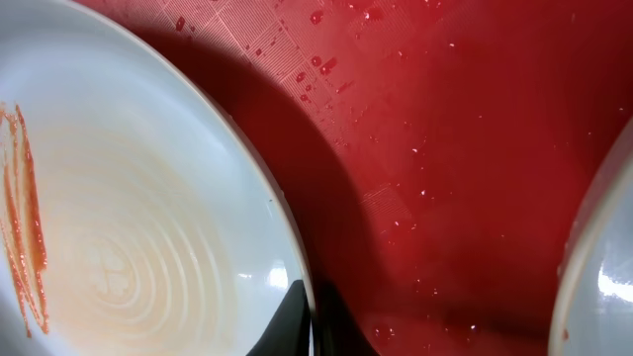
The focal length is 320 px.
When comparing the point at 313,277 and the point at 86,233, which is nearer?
the point at 313,277

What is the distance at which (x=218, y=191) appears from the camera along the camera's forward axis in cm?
9.4

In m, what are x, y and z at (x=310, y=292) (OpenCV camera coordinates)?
(-0.001, 0.032, 0.089)

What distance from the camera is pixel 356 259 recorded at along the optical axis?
0.092m

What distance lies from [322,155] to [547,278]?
2.49 inches

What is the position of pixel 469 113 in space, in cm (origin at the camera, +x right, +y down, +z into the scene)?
(3.6, -1.5, 7.4)

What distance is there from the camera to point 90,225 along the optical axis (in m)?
0.116

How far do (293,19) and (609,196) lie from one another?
0.080 m

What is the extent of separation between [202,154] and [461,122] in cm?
7.0

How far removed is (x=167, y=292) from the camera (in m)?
0.113

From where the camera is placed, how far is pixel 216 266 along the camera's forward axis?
102 mm

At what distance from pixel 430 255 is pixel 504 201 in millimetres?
23

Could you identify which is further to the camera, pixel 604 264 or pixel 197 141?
pixel 197 141

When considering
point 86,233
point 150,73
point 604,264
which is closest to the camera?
point 604,264

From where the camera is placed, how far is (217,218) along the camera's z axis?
97 mm

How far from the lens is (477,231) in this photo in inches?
3.16

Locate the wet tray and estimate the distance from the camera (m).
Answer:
[445, 148], 0.078 m

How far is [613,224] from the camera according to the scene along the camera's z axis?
0.065m
